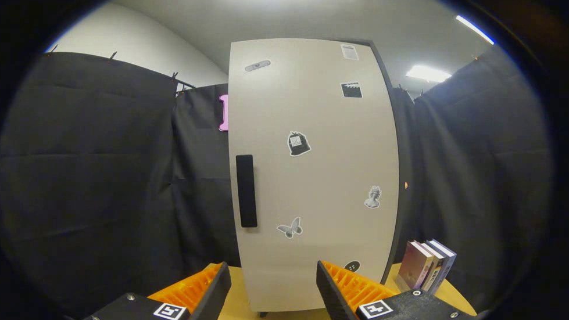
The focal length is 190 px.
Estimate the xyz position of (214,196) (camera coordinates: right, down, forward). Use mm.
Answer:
(-352, 200, 890)

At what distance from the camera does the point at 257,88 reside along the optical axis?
1.085 feet

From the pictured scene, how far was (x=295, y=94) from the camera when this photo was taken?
1.091 ft

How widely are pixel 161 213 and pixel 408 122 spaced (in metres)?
1.789

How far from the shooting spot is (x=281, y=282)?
0.306 m

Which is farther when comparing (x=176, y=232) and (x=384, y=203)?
(x=176, y=232)

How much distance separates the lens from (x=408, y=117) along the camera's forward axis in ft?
4.092

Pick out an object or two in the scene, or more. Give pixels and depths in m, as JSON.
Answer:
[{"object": "butterfly", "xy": [291, 229], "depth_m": 0.315}, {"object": "cabinet", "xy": [314, 171], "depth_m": 0.324}, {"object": "black vertical handle", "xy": [246, 190], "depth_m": 0.304}]

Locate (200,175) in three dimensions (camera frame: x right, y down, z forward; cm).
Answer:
(-44.2, 8.5, 93.2)

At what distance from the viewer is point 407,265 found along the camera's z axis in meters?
0.498

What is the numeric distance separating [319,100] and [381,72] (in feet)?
0.623

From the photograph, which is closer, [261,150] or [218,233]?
[261,150]

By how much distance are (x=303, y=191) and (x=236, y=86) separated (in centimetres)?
25.2

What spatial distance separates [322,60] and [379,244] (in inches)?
17.72

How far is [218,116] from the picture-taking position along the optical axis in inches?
42.20

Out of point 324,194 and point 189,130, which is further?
point 189,130

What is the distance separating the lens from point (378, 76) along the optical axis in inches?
13.67

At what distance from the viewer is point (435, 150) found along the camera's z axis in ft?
3.280
